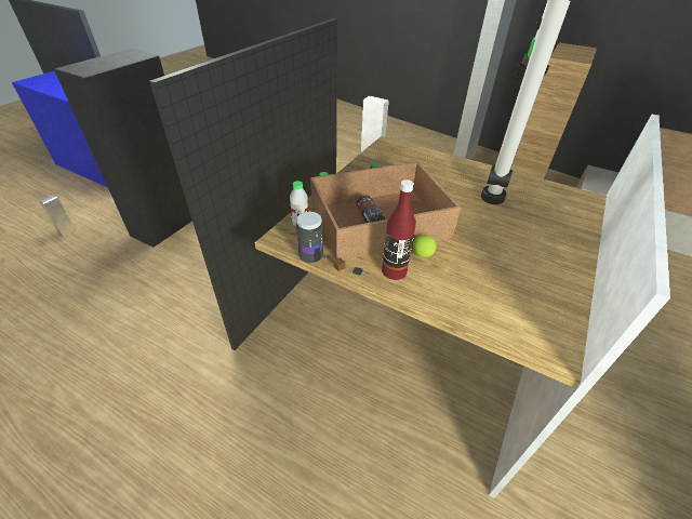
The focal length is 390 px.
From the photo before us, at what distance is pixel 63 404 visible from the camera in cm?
163.2

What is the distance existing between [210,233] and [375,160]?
0.739m

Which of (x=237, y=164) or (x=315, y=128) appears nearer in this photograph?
(x=237, y=164)

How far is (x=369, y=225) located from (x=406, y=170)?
0.387m

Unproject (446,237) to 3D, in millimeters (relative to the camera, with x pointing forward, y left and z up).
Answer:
(1265, -326, 72)

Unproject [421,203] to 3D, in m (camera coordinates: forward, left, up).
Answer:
(1.412, -0.274, 0.203)

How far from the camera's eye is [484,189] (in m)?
1.432

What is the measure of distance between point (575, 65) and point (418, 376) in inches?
74.65

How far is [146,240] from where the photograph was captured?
2.361 metres

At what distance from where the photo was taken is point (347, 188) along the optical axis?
1374 millimetres

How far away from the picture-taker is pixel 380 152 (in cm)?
170.0

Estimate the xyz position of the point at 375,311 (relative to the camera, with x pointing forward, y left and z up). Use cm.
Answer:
(204.0, -15.6, -27.6)

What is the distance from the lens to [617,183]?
1372 millimetres

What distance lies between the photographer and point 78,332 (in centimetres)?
190.4

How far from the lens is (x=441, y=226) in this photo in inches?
48.22

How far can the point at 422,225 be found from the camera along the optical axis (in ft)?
3.916

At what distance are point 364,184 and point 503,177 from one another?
48.4 cm

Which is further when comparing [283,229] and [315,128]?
[315,128]

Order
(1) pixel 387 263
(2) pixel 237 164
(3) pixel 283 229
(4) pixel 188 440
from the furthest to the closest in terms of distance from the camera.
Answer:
(4) pixel 188 440
(2) pixel 237 164
(3) pixel 283 229
(1) pixel 387 263

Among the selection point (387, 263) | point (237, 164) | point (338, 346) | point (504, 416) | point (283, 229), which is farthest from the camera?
point (338, 346)

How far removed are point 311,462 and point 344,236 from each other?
0.928m

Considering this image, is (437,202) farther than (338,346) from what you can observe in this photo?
No

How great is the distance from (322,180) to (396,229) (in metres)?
0.422
